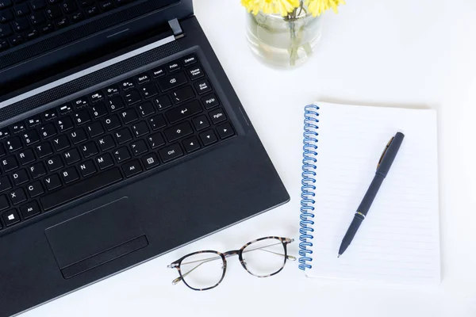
**Question:** At what distance from the camera does point column 362, row 198 appear?
**Answer:** roughly 33.5 in

**Question:** Say how far the spiral notebook located at column 347, row 184 is from the black pen located at column 372, row 189.
**Answer:** roughly 1.2 in

**Question:** Give an estimate of the distance between the eyeglasses located at column 248, row 257 and the glass vase located at column 283, row 37.
**Answer:** roughly 9.6 in

**Question:** The black pen located at column 372, row 189: less than 60 in from camera? Yes or no?
**Answer:** yes

**Question:** The glass vase is how far from the camera?
**Answer:** roughly 34.3 in

**Question:** From the laptop key located at column 81, row 189, how far is point column 72, row 127?
**Answer:** roughly 2.8 in

**Question:** Depth reading at the spiral notebook?
**Answer:** roughly 33.8 in

**Question:** Along the viewing direction, how far away is the eyeglasses?
**Answer:** roughly 33.6 in

